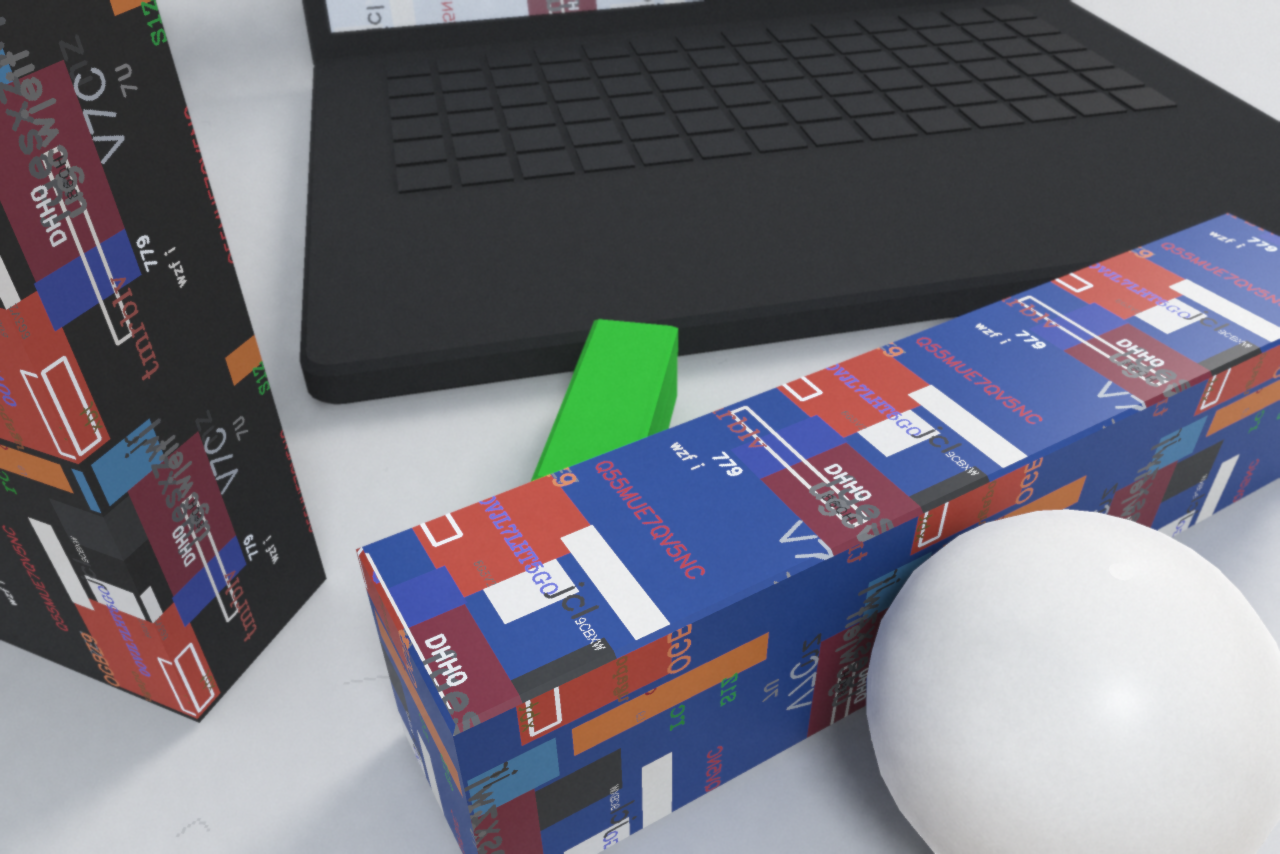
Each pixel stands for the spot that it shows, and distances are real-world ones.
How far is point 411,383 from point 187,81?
0.809 ft

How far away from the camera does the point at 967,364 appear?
7.35 inches

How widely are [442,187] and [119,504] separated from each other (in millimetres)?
185

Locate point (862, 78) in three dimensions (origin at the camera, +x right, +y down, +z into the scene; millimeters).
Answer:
(81, -127, 383)

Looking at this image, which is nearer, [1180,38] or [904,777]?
[904,777]

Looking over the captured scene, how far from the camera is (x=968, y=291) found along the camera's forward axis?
0.28 metres

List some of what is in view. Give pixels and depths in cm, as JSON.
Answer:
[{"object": "ball", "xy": [1076, 695], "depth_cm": 12.6}]

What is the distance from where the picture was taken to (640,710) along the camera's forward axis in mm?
148

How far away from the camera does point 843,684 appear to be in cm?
17.6

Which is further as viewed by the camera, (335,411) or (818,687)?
(335,411)

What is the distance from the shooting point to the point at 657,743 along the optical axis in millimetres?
156

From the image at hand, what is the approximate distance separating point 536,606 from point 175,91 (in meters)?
0.09

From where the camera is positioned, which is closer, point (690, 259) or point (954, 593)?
point (954, 593)

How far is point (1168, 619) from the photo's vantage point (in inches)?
5.08

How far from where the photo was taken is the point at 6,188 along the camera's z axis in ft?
0.41

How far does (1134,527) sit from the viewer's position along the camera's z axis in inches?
5.69

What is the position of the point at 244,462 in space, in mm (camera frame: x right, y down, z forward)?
(-67, 6, 179)

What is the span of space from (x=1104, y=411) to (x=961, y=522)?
34 mm
